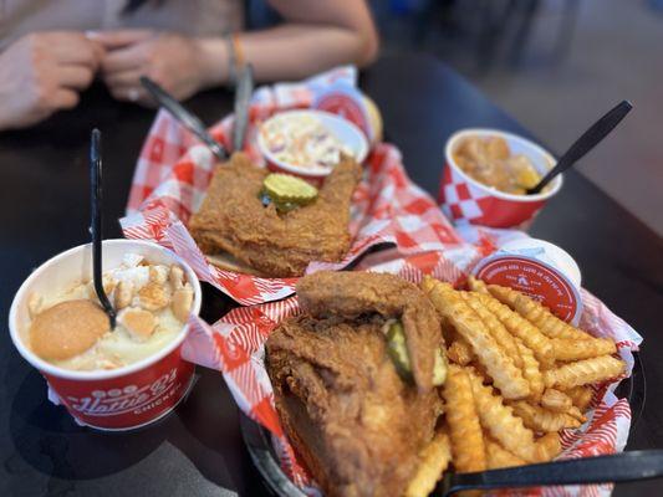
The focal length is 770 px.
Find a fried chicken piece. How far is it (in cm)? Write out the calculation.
Location: (271, 227)
Endpoints: (190, 219), (348, 221)
Size in pixels = sqrt((348 - 190)**2 + (221 - 219)**2) = 158 px
Actual size ~ 10.0 cm
Depth = focal length * actual size / size in pixels = 770 * 10.0 / 158 = 48.7 cm
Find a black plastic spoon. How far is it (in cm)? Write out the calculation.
Location: (97, 223)
Endpoints: (92, 131), (112, 327)
Size in pixels = sqrt((112 - 92)**2 + (327 - 131)**2) = 197 px
Actual size ~ 10.1 cm
Depth = focal length * actual size / size in pixels = 770 * 10.1 / 197 = 39.5 cm
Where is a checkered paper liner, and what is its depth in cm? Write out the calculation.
Location: (195, 164)
Endpoints: (133, 186), (432, 199)
Size in pixels = sqrt((432 - 133)**2 + (199 - 186)**2) = 299 px
Actual size ~ 21.6 cm
Depth = focal length * actual size / size in pixels = 770 * 21.6 / 299 = 55.6 cm
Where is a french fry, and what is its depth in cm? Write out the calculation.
Location: (479, 341)
Endpoints: (424, 281), (524, 396)
Size in pixels = sqrt((524 - 424)**2 + (396 - 281)**2) = 152 px
Actual size ~ 8.0 cm
Depth = focal length * actual size / size in pixels = 770 * 8.0 / 152 = 40.5 cm
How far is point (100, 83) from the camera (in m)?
0.659
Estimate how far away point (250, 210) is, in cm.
49.3
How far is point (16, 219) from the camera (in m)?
0.521
